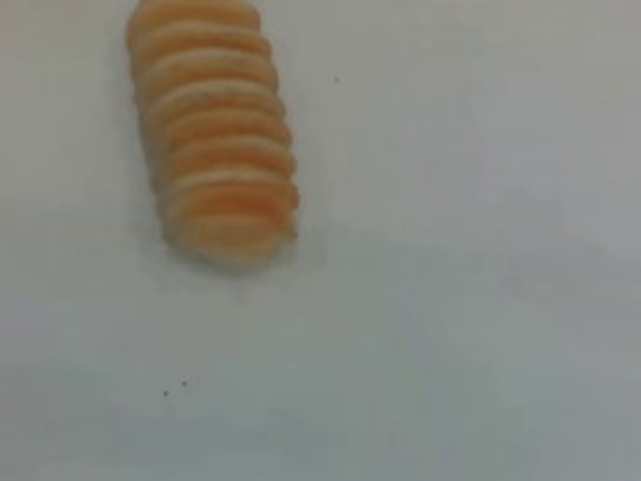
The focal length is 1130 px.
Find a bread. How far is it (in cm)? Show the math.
Position in the image: (217, 135)
Opposite edges: (142, 135), (283, 107)
Span in pixels = √((283 − 142)² + (135 − 107)²) = 144 px
True span ≈ 6.3 cm
Depth = focal length × true span / span in pixels = 1130 × 6.3 / 144 = 49.4 cm
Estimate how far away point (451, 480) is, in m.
0.461
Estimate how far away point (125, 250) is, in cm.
50.2
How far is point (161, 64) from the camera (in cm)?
50.2
